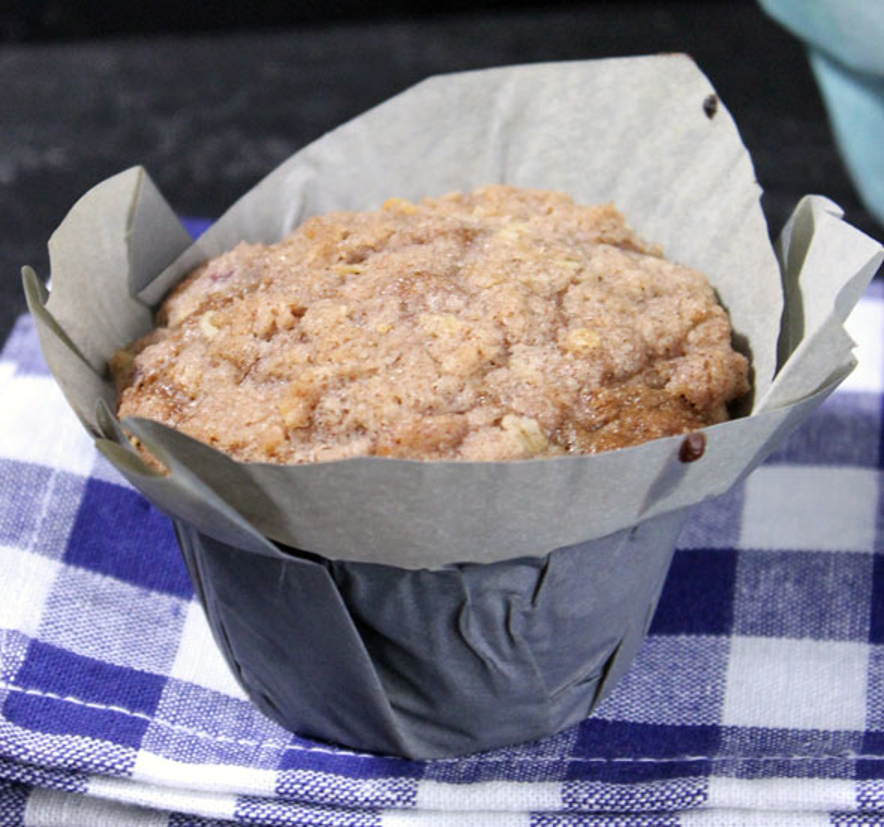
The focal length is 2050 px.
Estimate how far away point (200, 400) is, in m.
0.249
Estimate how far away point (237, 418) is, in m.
0.243
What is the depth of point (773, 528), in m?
0.298
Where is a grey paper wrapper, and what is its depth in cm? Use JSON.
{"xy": [432, 637], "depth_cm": 24.4}
